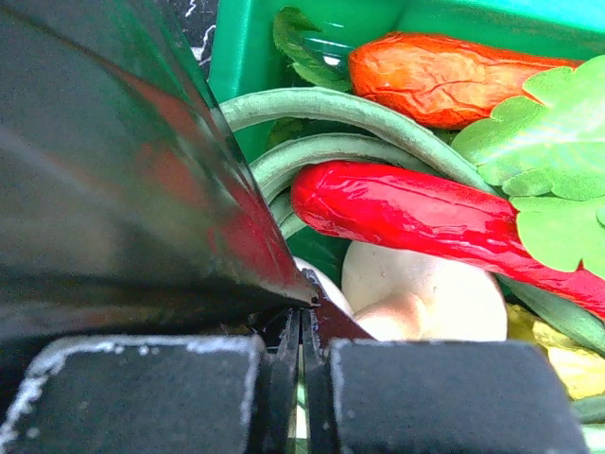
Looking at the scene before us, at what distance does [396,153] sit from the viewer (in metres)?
0.14

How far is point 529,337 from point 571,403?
0.17 m

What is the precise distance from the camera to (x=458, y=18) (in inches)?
5.12

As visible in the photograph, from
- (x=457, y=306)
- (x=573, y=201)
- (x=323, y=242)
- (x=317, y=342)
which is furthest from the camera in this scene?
(x=323, y=242)

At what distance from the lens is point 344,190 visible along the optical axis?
0.460ft

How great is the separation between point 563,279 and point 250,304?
10.7 centimetres

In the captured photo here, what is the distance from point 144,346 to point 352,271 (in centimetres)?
14.1

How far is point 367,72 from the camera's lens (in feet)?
0.46

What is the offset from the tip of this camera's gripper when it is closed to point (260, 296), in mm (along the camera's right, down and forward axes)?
(-9, -5, -65)

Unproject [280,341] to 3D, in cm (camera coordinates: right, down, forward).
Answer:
(-0.6, 2.5, 8.4)

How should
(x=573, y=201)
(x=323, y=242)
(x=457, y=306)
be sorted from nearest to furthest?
1. (x=573, y=201)
2. (x=457, y=306)
3. (x=323, y=242)

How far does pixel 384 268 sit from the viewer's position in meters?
0.16

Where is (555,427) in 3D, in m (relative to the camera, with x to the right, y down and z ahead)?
(0.020, 0.016, 0.030)

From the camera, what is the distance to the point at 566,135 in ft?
0.43

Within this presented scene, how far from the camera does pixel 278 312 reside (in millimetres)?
99

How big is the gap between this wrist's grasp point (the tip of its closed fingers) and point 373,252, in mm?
35

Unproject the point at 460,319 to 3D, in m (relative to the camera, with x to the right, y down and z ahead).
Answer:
(0.060, 0.034, 0.143)

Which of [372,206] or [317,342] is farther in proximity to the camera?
[372,206]

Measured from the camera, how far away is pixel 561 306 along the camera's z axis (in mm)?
158

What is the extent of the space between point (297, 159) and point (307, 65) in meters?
0.04

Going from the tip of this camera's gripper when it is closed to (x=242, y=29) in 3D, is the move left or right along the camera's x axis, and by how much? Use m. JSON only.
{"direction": "left", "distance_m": 0.020}

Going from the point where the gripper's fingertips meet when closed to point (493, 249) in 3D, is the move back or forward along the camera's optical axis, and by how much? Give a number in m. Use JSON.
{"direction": "back", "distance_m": 0.026}

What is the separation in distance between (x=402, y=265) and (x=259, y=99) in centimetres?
8.5

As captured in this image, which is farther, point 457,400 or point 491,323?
point 491,323

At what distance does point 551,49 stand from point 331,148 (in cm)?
8.9

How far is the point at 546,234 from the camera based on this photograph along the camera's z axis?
0.11 metres

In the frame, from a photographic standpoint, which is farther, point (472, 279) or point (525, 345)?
point (472, 279)
